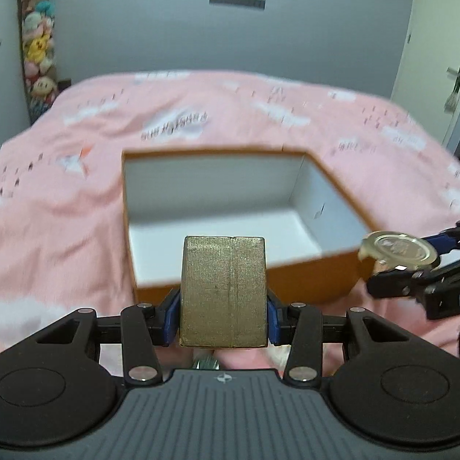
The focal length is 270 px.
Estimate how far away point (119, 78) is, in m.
1.007
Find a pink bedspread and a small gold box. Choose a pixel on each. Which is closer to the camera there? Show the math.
Pink bedspread: pixel (26, 246), depth ≈ 25.0 cm
Small gold box: pixel (223, 291), depth ≈ 12.4 cm
Comparison: 12.4 < 25.0
Closer: small gold box
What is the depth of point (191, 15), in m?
1.518
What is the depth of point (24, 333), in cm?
17.9
